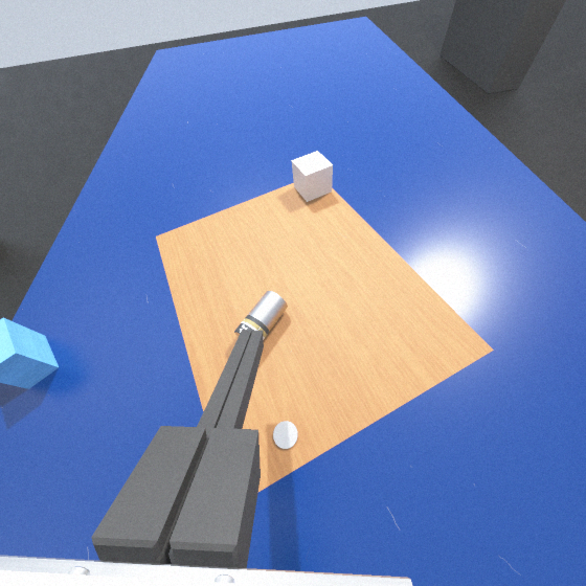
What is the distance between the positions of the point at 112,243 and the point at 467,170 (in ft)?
1.61

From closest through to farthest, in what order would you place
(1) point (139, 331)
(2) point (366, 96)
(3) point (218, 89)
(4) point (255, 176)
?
(1) point (139, 331), (4) point (255, 176), (2) point (366, 96), (3) point (218, 89)

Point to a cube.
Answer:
[312, 176]

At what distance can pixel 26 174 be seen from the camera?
5.854ft

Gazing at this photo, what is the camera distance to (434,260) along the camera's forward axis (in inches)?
10.93

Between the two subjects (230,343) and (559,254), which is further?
(559,254)

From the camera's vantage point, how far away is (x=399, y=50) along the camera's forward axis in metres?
0.61

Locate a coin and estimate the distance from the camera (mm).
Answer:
(285, 434), 200 mm

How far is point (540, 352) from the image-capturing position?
21.7 cm

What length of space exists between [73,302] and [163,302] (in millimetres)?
109

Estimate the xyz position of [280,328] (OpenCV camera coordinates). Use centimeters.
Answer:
(-1.2, 3.4, 25.1)

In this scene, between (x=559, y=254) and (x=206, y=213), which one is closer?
(x=559, y=254)

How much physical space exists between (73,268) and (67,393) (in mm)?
164

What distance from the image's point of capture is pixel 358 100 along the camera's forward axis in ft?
1.61

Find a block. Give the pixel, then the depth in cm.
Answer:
[23,356], 22.0 cm

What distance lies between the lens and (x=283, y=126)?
0.47m

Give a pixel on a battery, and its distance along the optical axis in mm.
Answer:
(264,314), 232 mm

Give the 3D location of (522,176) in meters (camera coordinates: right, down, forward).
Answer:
(0.301, -0.153, 0.336)

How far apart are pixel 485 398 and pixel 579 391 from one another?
7.1 centimetres

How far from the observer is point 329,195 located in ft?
1.15

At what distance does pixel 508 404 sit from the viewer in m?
0.20
